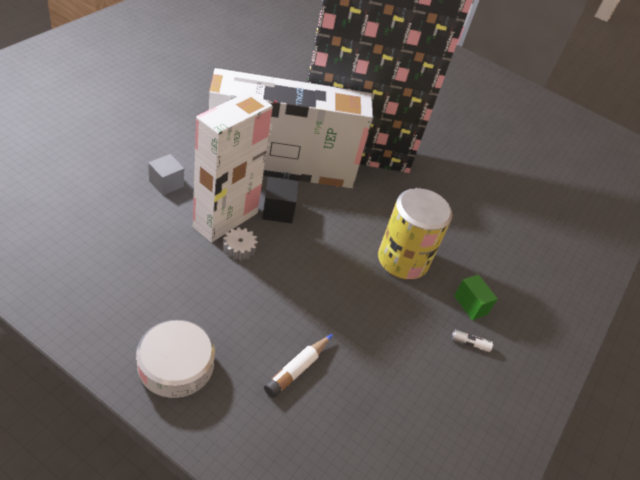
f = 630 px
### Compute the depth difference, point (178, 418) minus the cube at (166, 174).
-20 centimetres

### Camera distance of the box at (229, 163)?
77 centimetres

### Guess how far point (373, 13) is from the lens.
83 centimetres

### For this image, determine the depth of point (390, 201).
97 centimetres

